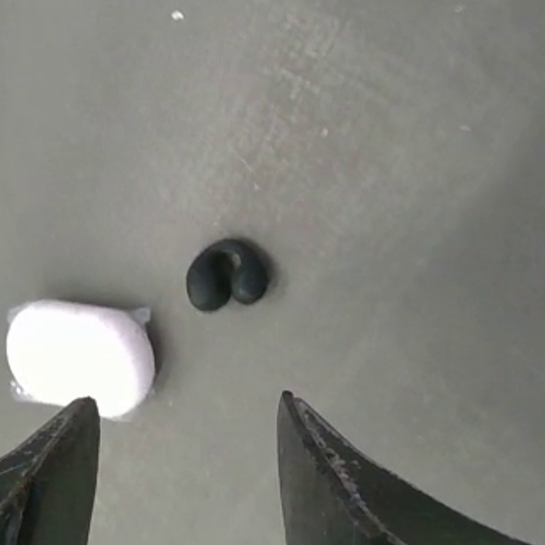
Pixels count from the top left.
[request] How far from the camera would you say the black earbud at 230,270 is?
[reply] Approximately 21.5cm
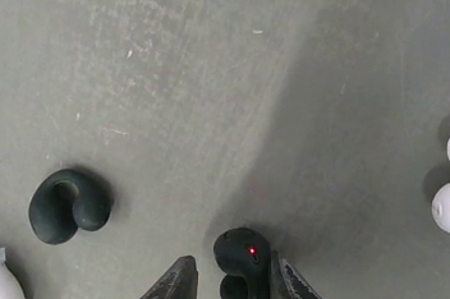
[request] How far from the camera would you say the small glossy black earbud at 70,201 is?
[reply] Approximately 16.5cm
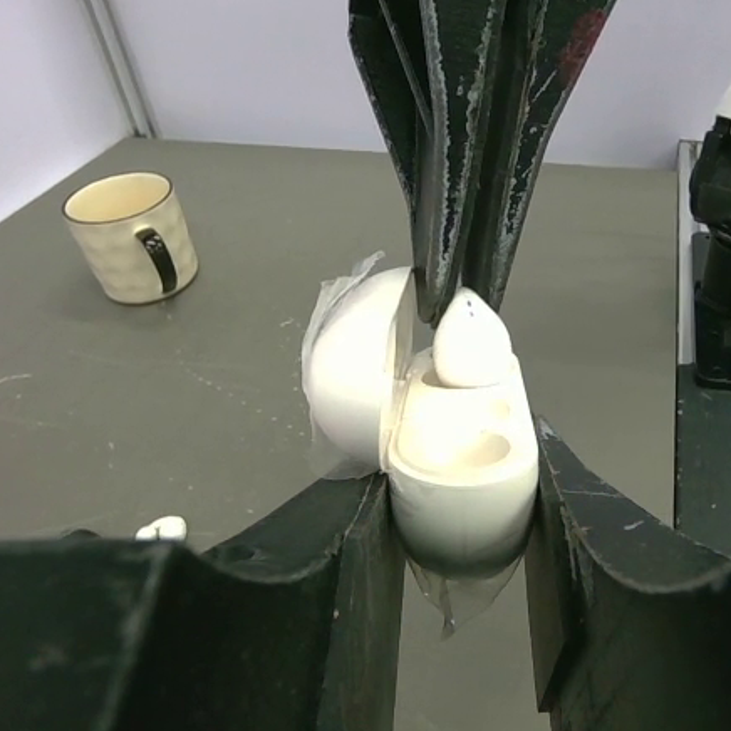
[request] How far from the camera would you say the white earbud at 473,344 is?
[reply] Approximately 12.6cm
